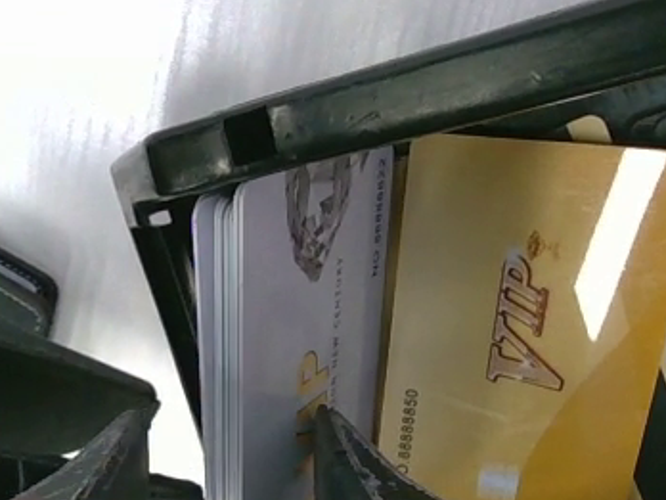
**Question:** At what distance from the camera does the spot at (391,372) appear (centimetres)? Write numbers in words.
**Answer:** seventeen centimetres

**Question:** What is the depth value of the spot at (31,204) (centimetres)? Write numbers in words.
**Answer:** twenty-one centimetres

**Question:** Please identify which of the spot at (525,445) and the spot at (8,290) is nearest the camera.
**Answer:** the spot at (525,445)

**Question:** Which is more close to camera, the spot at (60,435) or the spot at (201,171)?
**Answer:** the spot at (201,171)

